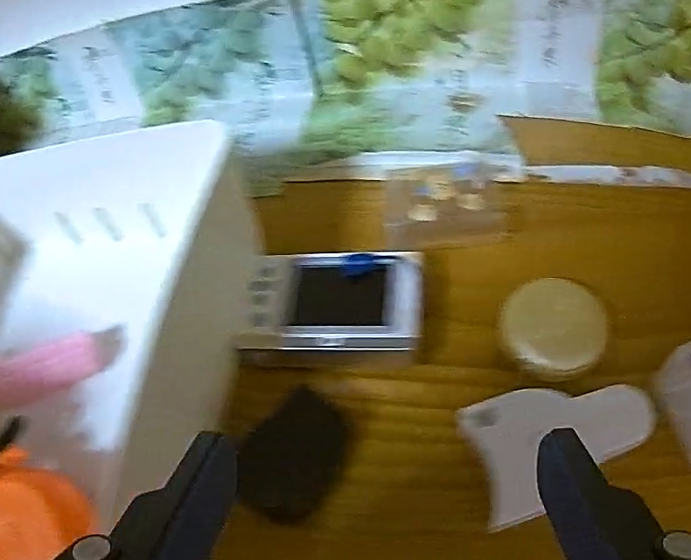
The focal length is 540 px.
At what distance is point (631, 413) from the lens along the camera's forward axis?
205 millimetres

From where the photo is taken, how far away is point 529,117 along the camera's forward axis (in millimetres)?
347

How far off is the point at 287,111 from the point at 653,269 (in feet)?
0.920

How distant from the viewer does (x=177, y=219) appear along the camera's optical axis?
0.322m

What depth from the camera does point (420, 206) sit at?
0.281 meters

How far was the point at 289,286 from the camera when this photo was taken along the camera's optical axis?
270 millimetres

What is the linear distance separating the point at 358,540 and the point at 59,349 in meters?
0.195

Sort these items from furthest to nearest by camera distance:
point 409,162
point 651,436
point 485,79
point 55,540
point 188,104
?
point 188,104 → point 485,79 → point 409,162 → point 651,436 → point 55,540

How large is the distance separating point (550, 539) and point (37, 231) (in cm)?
37.7

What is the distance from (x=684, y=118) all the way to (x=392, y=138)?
0.216m

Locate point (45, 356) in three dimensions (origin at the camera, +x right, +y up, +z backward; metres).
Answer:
(-0.175, -0.043, -0.277)

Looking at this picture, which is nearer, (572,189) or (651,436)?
(651,436)

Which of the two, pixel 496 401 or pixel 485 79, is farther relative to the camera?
pixel 485 79

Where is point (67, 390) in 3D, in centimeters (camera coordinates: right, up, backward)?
(-16.5, -6.3, -28.5)

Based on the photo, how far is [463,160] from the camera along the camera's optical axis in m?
0.327

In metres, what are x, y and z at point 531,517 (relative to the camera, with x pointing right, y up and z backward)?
(0.074, -0.096, -0.193)

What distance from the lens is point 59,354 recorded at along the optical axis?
0.910 feet

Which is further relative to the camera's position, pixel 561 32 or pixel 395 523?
pixel 561 32

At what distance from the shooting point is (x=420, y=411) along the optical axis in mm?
243

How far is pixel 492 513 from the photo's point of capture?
0.209 metres

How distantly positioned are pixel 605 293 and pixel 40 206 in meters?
0.358

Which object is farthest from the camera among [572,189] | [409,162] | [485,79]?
[485,79]

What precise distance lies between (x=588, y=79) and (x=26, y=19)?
45.6cm
